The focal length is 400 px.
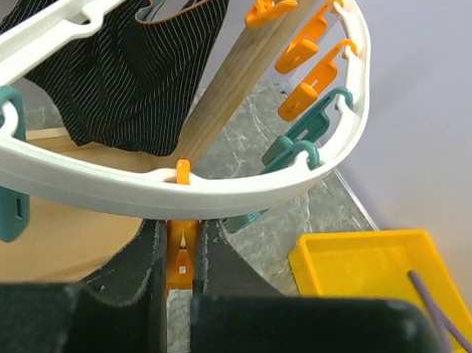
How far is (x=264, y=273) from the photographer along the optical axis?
2.278 feet

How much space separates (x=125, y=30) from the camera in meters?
0.376

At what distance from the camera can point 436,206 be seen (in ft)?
2.852

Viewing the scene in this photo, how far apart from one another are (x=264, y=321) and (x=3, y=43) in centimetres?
13.3

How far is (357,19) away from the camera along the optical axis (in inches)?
10.61

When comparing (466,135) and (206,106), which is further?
(466,135)

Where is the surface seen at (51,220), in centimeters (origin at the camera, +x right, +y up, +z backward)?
(-26.5, -6.4, -54.7)

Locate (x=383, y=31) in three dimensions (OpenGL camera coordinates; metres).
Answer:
(0.317, 0.312, -0.862)

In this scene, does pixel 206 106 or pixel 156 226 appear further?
pixel 206 106

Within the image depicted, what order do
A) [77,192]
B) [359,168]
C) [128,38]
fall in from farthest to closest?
[359,168]
[128,38]
[77,192]

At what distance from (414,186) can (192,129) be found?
1.872ft

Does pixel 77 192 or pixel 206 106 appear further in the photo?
pixel 206 106

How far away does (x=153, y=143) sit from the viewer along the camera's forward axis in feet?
1.749

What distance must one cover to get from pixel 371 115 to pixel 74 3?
33.97 inches

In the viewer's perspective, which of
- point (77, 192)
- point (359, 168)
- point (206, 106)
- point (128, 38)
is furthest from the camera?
point (359, 168)

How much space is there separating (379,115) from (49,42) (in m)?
0.873

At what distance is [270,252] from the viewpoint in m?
0.726

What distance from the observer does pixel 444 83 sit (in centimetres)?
80.2

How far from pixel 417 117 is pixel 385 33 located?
19.2cm

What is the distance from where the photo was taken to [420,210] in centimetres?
89.7

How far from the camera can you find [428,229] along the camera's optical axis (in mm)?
893

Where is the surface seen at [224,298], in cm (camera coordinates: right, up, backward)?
(-0.1, -1.0, -3.4)

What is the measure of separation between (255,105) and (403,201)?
0.404 metres
